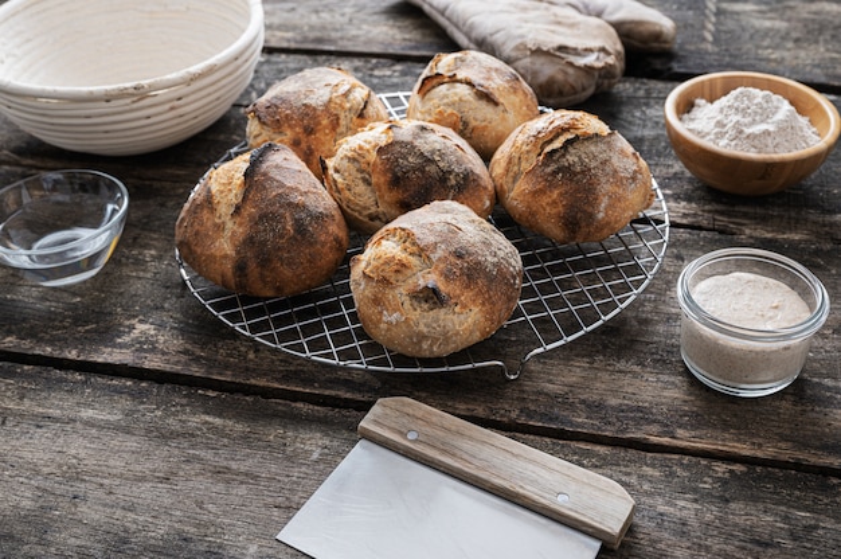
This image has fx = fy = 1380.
depth to the wooden scraper handle: 711 mm
distance camera to the small glass bowl at pixel (740,343): 743 mm
the point at (378,202) camera range: 818 mm
the point at (121,364) depth: 797 mm
more remote of the crusty bread roll at pixel (262,226) and the point at (372,12): the point at (372,12)
